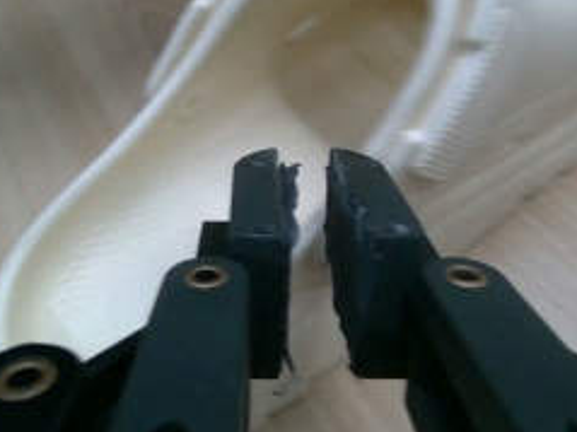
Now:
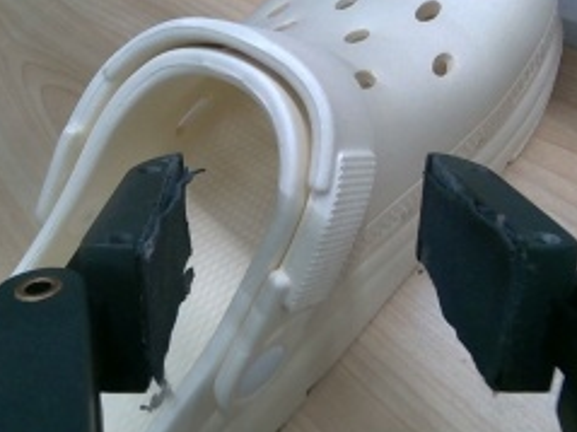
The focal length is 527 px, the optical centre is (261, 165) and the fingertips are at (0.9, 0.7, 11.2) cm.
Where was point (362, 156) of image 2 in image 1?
[517, 28]
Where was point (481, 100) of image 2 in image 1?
out of view
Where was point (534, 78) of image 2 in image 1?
out of view
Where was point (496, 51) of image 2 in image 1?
out of view
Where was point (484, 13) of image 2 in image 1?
out of view
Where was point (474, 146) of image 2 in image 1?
out of view
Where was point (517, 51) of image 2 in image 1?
out of view
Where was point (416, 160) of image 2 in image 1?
[550, 70]
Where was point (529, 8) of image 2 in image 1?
out of view
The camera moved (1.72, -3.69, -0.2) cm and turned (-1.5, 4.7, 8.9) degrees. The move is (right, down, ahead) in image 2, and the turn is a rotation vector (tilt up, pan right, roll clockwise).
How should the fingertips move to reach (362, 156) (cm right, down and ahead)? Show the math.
Same point in image 1: (517, 28)
Lens distortion: small
Without the rotation = (517, 28) rotated by (1.5, -4.7, -8.9) degrees = (443, -16)
Shift in y = -16 − 156 = -172 px
Pixels from centre = -16 − 165 = -181 px
Depth = (focal length × move down − pixels from centre × move ahead) / shift = (527 × (-3.69) − (-181) × (-0.2)) / (-172) = (-1944.63 − 36.2) / (-172) = -1980.83 / (-172) = 11.5 cm
Right of the camera = (x − centre x) × depth / focal length = (362 − 261) × 11.5 / 527 = 2.2 cm
Down from the camera = (y − centre y) × depth / focal length = (156 − 165) × 11.5 / 527 = -0.2 cm
From the fingertips = (right, down, depth) − fingertips = (2.2, -0.2, 11.5) − (0.9, 0.7, 11.2) = (1.3, -0.9, 0.3) cm
Between the fingers? maybe
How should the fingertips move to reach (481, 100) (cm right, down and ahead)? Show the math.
Same point in image 1: out of view, so can't triangulate
Depth by eye ≈ 15.1 cm
Right of the camera = (x − centre x) × depth / focal length = (481 − 261) × 15.1 / 527 = 6.3 cm
Down from the camera = (y − centre y) × depth / focal length = (100 − 165) × 15.1 / 527 = -1.9 cm
From the fingertips = (right, down, depth) − fingertips = (6.3, -1.9, 15.1) − (0.9, 0.7, 11.2) = (5.4, -2.6, 3.9) cm
Between the fingers? no
